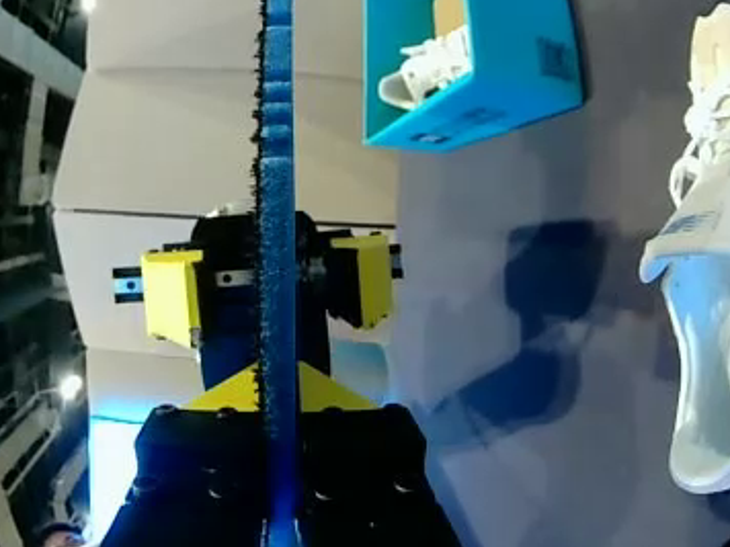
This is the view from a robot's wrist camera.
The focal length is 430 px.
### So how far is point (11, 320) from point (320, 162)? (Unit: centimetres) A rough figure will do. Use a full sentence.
As the crow flies, point (11, 320) to point (320, 162) is 488 centimetres.

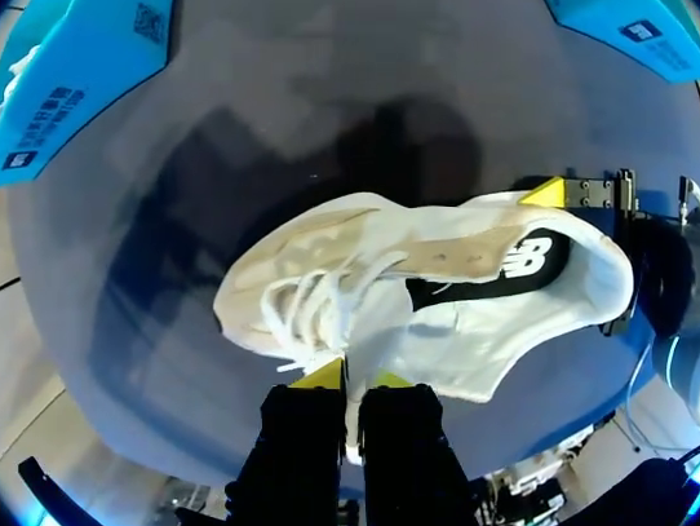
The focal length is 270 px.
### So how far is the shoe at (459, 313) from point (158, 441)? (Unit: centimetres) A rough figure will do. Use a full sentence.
As the crow flies, the shoe at (459, 313) to point (158, 441) is 53 centimetres.

